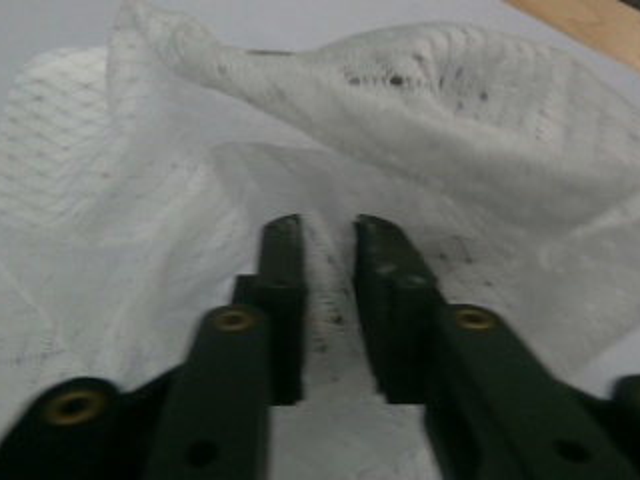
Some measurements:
Question: farther from camera: pixel (x=17, y=319) than pixel (x=381, y=259)? (Y/N)
Answer: Y

Question: Check which of pixel (x=11, y=257) and pixel (x=463, y=347) is farther from the camera.
Answer: pixel (x=11, y=257)

Question: So how far is pixel (x=463, y=347) from pixel (x=17, y=319) (centimeters)? Roughly is fine. Digits only.
Answer: 16

Question: Taking pixel (x=221, y=365) as the reference, how far behind it is pixel (x=223, y=189) in depth (centimeters)? Roughly is fine. Digits only.
Answer: 9

Question: does pixel (x=61, y=29) exceed 41 cm in distance from the camera
(Y/N)
Answer: N

Question: Q: distance between pixel (x=381, y=259) and pixel (x=61, y=29) (centimeters)? Roughly is fine. Digits only.
Answer: 23

